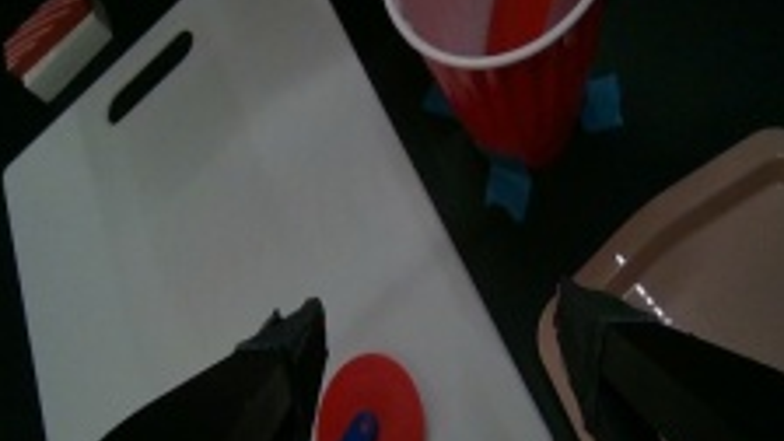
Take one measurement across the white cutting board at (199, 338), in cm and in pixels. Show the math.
Physical size ≈ 28.2 cm
Edge pixels: (42, 419), (438, 217)
Apparent size = sqrt((438 - 42)^2 + (419 - 217)^2) = 445 px
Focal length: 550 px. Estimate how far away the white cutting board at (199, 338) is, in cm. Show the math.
Distance = focal length * physical size / apparent size = 550 * 28.2 / 445 = 34.9 cm
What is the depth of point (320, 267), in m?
0.323
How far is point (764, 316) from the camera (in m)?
0.247
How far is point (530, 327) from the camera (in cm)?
28.0
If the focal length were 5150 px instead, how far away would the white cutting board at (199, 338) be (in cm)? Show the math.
Distance = focal length * physical size / apparent size = 5150 * 28.2 / 445 = 326.4 cm
